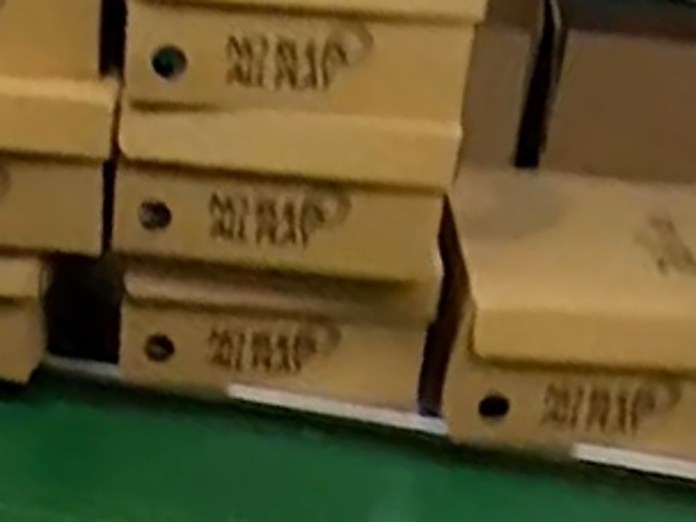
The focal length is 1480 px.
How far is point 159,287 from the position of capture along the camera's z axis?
3.617ft

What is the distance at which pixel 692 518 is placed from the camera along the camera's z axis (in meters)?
1.11

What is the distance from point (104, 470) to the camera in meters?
1.12

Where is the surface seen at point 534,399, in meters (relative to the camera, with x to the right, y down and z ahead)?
(0.140, 0.104, 1.110)

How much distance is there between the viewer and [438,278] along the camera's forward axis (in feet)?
3.66

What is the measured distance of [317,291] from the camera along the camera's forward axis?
3.656ft

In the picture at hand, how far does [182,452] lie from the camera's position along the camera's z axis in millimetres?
1128

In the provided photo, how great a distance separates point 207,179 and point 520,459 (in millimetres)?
331

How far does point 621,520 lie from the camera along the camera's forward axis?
108.9cm

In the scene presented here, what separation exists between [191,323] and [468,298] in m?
0.21

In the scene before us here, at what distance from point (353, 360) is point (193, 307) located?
0.432ft

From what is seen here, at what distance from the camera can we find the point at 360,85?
103.7cm

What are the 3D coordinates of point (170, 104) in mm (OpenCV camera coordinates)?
(-122, -107, 1027)

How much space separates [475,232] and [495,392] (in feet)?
0.68

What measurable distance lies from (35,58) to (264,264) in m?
0.22

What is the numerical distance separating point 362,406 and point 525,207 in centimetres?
26.0

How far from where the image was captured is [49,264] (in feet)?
3.60

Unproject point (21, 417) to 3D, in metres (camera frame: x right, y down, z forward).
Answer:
(-0.256, 0.122, 1.145)
